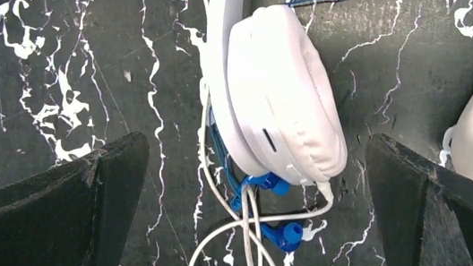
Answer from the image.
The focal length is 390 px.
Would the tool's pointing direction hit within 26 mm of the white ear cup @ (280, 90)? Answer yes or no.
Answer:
yes
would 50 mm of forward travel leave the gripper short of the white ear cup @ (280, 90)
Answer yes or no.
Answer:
no
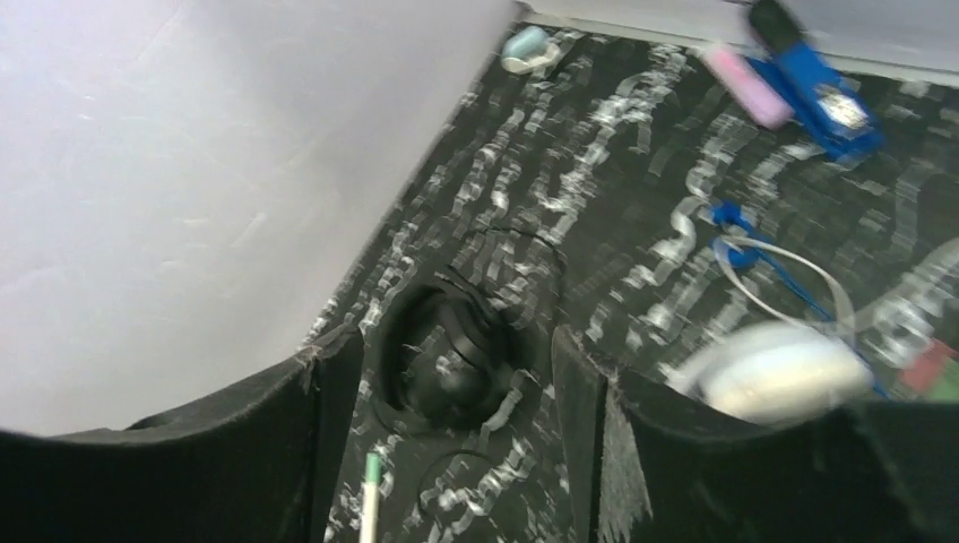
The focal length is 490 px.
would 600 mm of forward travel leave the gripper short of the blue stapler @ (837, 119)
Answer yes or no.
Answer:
no
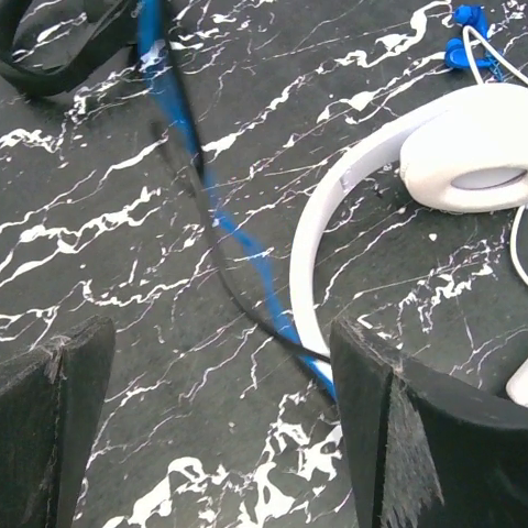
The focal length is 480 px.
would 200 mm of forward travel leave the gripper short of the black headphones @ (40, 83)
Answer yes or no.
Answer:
yes
